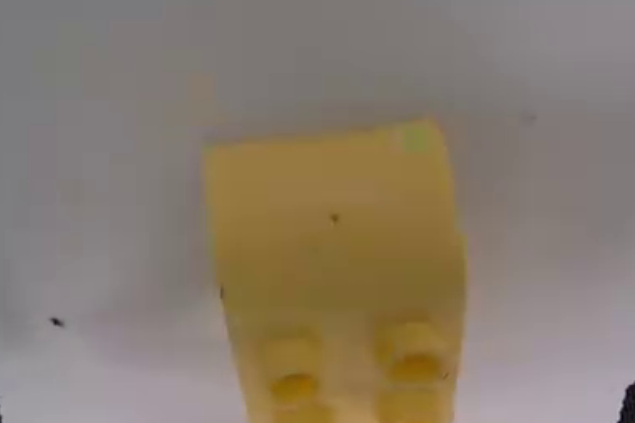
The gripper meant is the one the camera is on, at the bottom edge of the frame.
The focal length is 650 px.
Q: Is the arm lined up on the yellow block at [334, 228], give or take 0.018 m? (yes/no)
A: no
